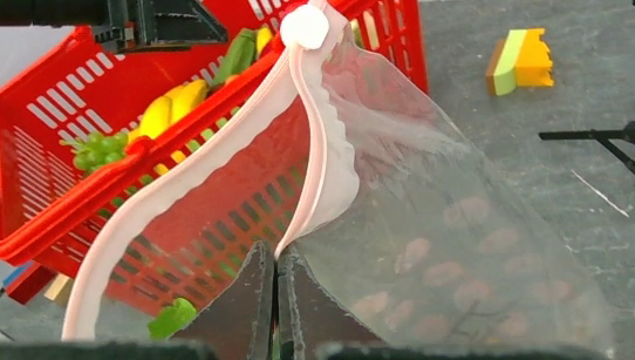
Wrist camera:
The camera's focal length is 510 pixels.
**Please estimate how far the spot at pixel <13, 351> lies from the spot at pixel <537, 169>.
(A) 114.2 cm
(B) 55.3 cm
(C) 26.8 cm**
(B)

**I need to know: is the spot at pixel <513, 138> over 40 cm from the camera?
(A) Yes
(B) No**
(A)

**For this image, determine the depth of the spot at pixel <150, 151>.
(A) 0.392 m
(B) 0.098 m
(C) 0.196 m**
(A)

